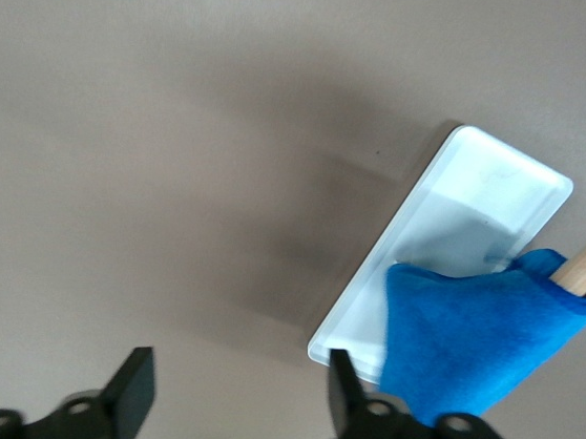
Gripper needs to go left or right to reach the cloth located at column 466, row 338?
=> right
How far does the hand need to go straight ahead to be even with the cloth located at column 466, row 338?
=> 7.5 centimeters
